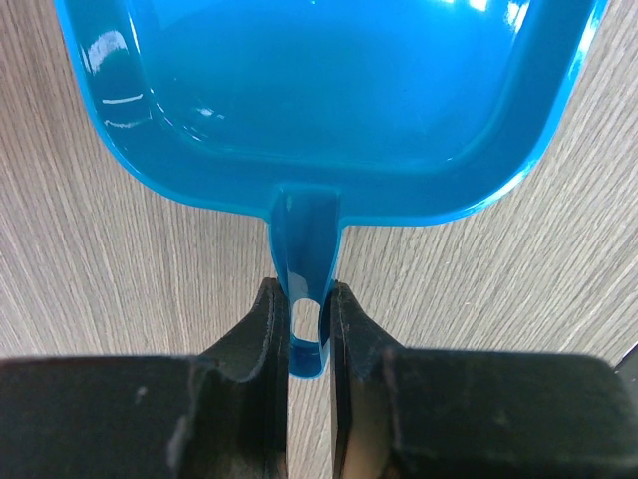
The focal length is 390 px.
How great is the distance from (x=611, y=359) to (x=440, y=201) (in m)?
0.16

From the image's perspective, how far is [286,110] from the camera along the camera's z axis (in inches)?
4.65

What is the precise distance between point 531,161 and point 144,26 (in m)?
0.11

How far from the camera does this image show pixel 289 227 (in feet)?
0.39

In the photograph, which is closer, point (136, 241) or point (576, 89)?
point (576, 89)

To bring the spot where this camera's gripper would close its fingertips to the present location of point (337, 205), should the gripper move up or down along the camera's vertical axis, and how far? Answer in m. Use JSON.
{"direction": "up", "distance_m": 0.029}

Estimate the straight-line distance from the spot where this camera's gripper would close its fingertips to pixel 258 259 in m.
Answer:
0.04

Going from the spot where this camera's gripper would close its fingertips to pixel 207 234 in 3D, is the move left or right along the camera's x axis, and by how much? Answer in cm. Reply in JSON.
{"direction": "left", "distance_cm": 4.8}

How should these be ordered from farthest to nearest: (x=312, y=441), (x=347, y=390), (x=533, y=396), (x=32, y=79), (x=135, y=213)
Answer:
(x=312, y=441)
(x=135, y=213)
(x=32, y=79)
(x=347, y=390)
(x=533, y=396)

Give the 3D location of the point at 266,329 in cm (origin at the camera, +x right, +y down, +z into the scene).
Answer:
(-1.3, 2.1, 9.3)

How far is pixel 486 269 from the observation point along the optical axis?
6.69 inches

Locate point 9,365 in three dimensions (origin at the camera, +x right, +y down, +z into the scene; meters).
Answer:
(-0.027, 0.011, 0.034)

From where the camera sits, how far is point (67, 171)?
0.555 feet

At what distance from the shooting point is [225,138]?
123mm

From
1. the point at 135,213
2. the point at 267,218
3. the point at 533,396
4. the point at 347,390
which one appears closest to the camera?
the point at 533,396

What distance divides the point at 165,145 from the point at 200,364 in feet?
0.32

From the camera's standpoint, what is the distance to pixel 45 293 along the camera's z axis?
0.722ft

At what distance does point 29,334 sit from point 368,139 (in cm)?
25.4

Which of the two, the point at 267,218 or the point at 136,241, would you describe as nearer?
the point at 267,218

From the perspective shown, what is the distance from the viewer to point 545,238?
15.7cm

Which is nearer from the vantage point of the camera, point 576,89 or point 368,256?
point 576,89

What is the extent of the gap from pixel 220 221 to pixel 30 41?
0.09 m

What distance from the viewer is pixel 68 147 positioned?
0.532 feet

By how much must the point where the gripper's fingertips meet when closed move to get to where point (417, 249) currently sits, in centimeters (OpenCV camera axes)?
(4.5, -1.5, 2.0)

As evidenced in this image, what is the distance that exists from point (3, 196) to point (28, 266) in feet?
0.15

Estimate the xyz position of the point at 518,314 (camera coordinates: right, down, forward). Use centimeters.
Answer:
(9.3, 3.4, 18.2)

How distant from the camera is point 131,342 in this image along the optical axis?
23.7 centimetres
